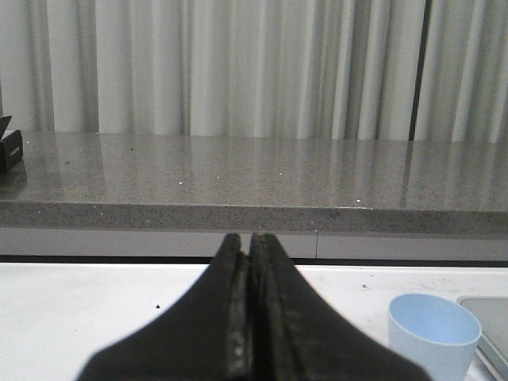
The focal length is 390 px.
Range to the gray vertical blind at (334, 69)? Maybe 46.4 inches.
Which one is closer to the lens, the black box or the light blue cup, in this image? The light blue cup, it seems.
